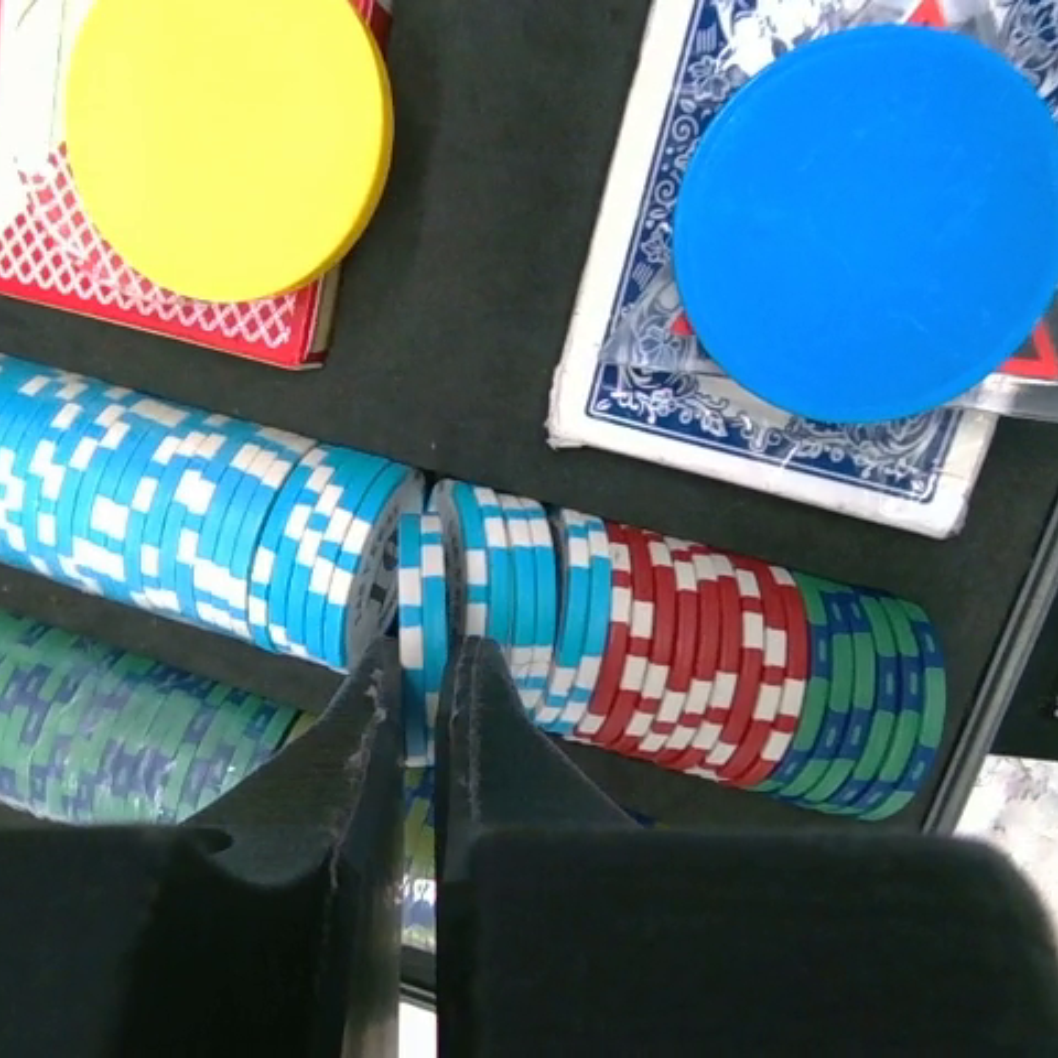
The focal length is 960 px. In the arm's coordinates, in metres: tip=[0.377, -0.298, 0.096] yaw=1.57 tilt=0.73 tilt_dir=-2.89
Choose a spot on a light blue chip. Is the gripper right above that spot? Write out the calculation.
Light blue chip: pixel (433, 596)
Where the gripper would land: (471, 622)
Gap right in the image ≈ 0.003 m
Gap up in the image ≈ 0.013 m
Image right, in the arm's axes = (cos(yaw), sin(yaw)) = (cos(1.57), sin(1.57)) = (0.001, 1.000)
Image up, in the arm's axes = (-sin(yaw), cos(yaw)) = (-1.000, 0.001)
Move = gap right × image right + gap up × image up = 0.003 × (0.001, 1.000) + 0.013 × (-1.000, 0.001) = (-0.013, 0.003) m
Target = tip + move = (0.377, -0.298) + (-0.013, 0.003) = (0.364, -0.295) m
Distance to move = √((-0.013)² + 0.003²) = 0.013 m
Lined up (within 0.02 m)? 0.013 < 0.02, so yes
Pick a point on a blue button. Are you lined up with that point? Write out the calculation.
Blue button: pixel (873, 221)
Where the gripper would land: (471, 622)
Gap right in the image ≈ 0.060 m
Gap up in the image ≈ 0.063 m
Image right, in the arm's axes = (cos(yaw), sin(yaw)) = (cos(1.57), sin(1.57)) = (0.001, 1.000)
Image up, in the arm's axes = (-sin(yaw), cos(yaw)) = (-1.000, 0.001)
Move = gap right × image right + gap up × image up = 0.060 × (0.001, 1.000) + 0.063 × (-1.000, 0.001) = (-0.063, 0.060) m
Target = tip + move = (0.377, -0.298) + (-0.063, 0.060) = (0.314, -0.238) m
Distance to move = √((-0.063)² + 0.060²) = 0.087 m
Lined up (within 0.02 m)? 0.087 ≥ 0.02, so no
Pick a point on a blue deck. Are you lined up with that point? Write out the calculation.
Blue deck: pixel (646, 378)
Where the gripper would land: (471, 622)
Gap right in the image ≈ 0.031 m
Gap up in the image ≈ 0.043 m
Image right, in the arm's axes = (cos(yaw), sin(yaw)) = (cos(1.57), sin(1.57)) = (0.001, 1.000)
Image up, in the arm's axes = (-sin(yaw), cos(yaw)) = (-1.000, 0.001)
Move = gap right × image right + gap up × image up = 0.031 × (0.001, 1.000) + 0.043 × (-1.000, 0.001) = (-0.043, 0.031) m
Target = tip + move = (0.377, -0.298) + (-0.043, 0.031) = (0.334, -0.267) m
Distance to move = √((-0.043)² + 0.031²) = 0.053 m
Lined up (within 0.02 m)? 0.053 ≥ 0.02, so no
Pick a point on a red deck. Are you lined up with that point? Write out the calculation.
Red deck: pixel (38, 243)
Where the gripper would land: (471, 622)
Gap right in the image ≈ -0.073 m
Gap up in the image ≈ 0.066 m
Image right, in the arm's axes = (cos(yaw), sin(yaw)) = (cos(1.57), sin(1.57)) = (0.001, 1.000)
Image up, in the arm's axes = (-sin(yaw), cos(yaw)) = (-1.000, 0.001)
Move = gap right × image right + gap up × image up = -0.073 × (0.001, 1.000) + 0.066 × (-1.000, 0.001) = (-0.066, -0.073) m
Target = tip + move = (0.377, -0.298) + (-0.066, -0.073) = (0.311, -0.371) m
Distance to move = √((-0.066)² + (-0.073)²) = 0.098 m
Lined up (within 0.02 m)? 0.098 ≥ 0.02, so no
